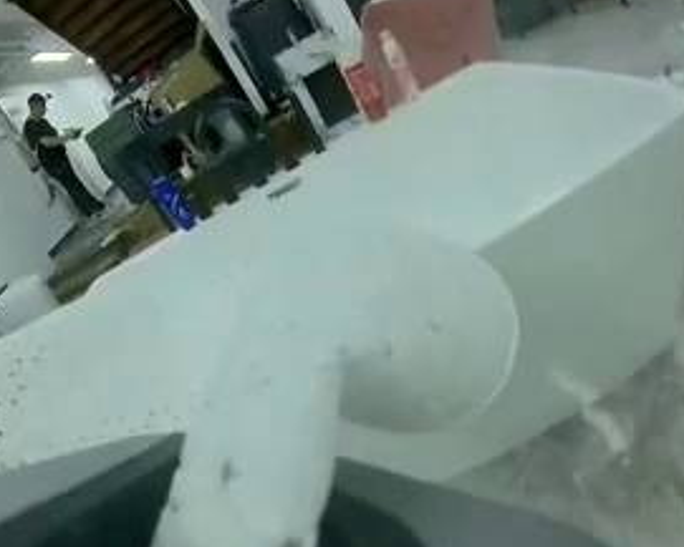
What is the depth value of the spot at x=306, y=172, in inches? 40.6 inches
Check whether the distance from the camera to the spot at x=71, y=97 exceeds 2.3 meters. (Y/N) Y
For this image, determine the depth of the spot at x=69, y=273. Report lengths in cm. 275.9 centimeters
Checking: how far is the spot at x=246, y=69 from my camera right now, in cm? 300.7 centimeters
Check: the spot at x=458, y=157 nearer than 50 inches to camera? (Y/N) Y
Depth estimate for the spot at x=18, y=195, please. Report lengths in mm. 3017 millimeters
